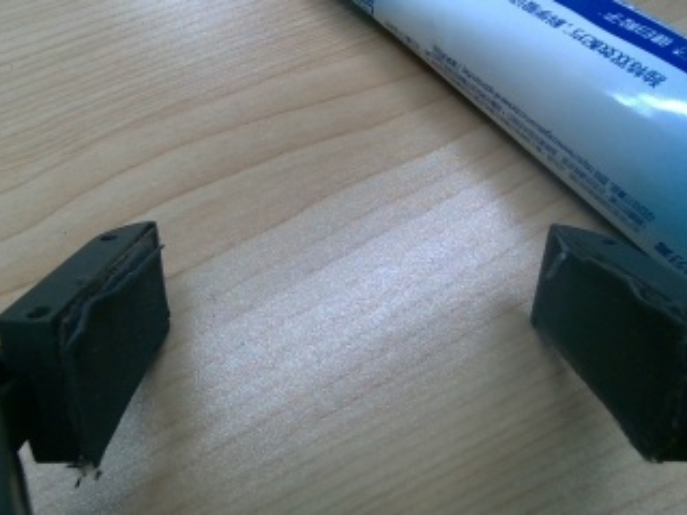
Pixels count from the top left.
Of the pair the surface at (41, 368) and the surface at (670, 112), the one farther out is the surface at (670, 112).
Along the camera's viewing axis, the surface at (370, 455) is 93 millimeters out.
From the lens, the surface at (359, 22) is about 143 millimeters away.
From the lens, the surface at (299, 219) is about 113 millimeters away.
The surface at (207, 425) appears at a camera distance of 93 millimeters.
